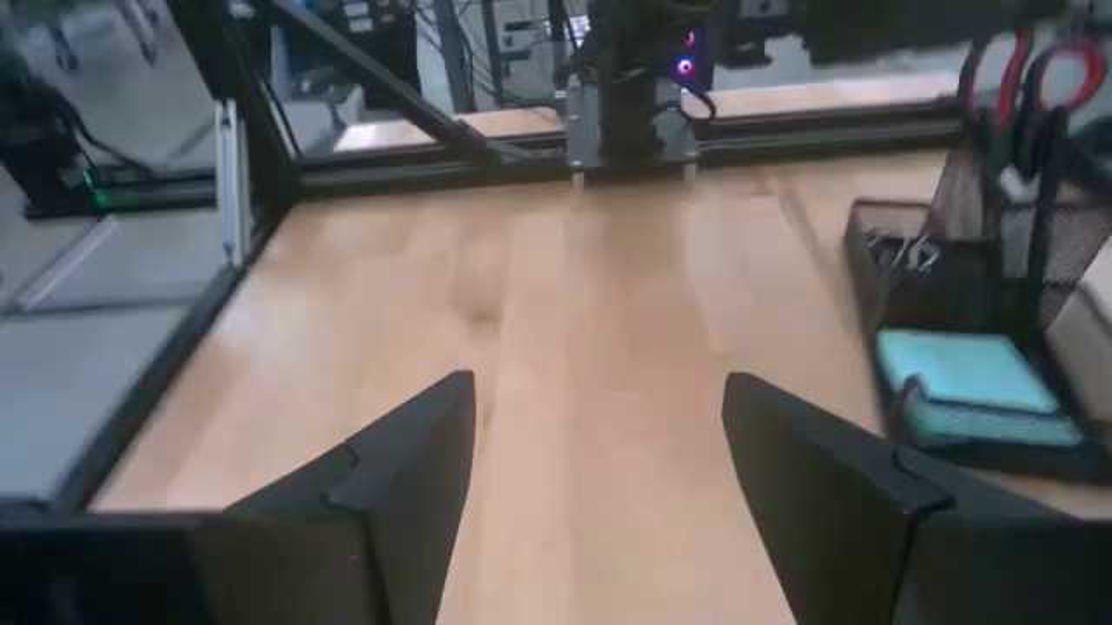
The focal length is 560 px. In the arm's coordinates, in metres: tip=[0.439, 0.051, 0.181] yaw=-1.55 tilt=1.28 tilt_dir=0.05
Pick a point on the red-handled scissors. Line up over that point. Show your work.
Red-handled scissors: pixel (1008, 89)
Where the gripper would land: below the image
Error right in the image ≈ 0.265 m
Error up in the image ≈ 0.280 m
Image right, in the arm's axes = (cos(yaw), sin(yaw)) = (cos(-1.55), sin(-1.55)) = (0.021, -1.000)
Image up, in the arm's axes = (-sin(yaw), cos(yaw)) = (1.000, 0.021)
Move = error right × image right + error up × image up = 0.265 × (0.021, -1.000) + 0.280 × (1.000, 0.021) = (0.286, -0.259) m
Goal = tip + move = (0.439, 0.051) + (0.286, -0.259) = (0.725, -0.208) m
Distance to move = √(0.286² + (-0.259)²) = 0.386 m
Lined up before moving (within 0.02 m)? 0.386 ≥ 0.02, so no
